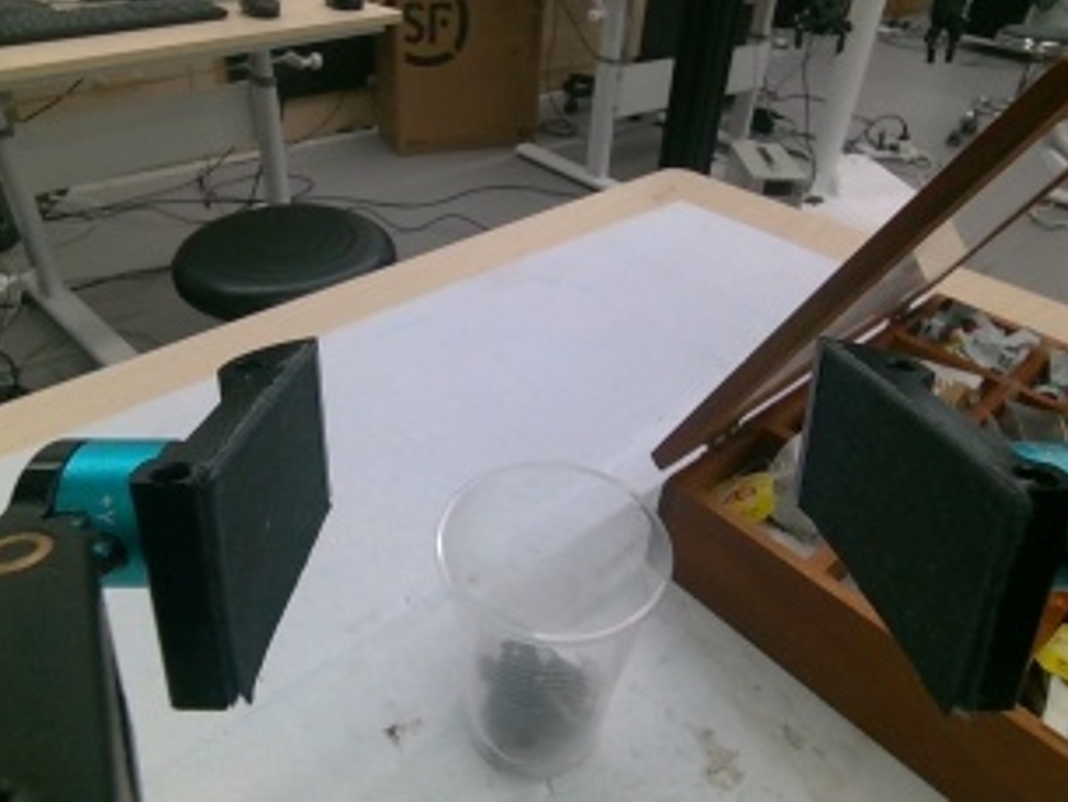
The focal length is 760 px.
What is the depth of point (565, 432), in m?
0.416
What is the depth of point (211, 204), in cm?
222.9
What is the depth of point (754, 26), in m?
2.539
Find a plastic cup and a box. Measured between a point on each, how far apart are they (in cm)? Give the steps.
Plastic cup: at (551, 544), depth ≈ 25.9 cm
Box: at (456, 57), depth ≈ 248.0 cm
Difference in the image plane ≈ 112.6 cm
Depth difference = 248.0 - 25.9 = 222.1 cm
Straight-line distance = sqrt(difference in the image plane^2 + depth difference^2) = sqrt(112.6^2 + 222.1^2) = 249.0 cm
